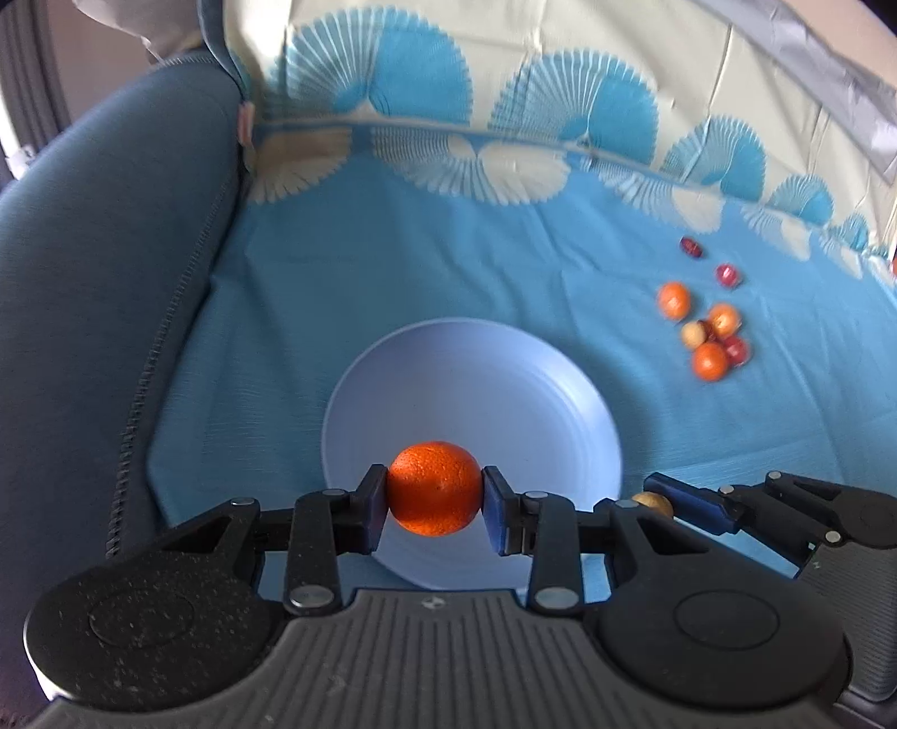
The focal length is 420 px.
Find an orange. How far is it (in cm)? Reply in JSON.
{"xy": [434, 481], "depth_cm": 12.9}
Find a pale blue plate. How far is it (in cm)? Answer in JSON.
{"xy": [487, 388], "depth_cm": 30.1}
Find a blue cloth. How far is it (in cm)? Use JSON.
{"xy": [337, 264], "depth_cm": 36.5}
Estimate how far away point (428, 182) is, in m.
0.458
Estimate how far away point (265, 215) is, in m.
0.401
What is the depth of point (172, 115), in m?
0.281
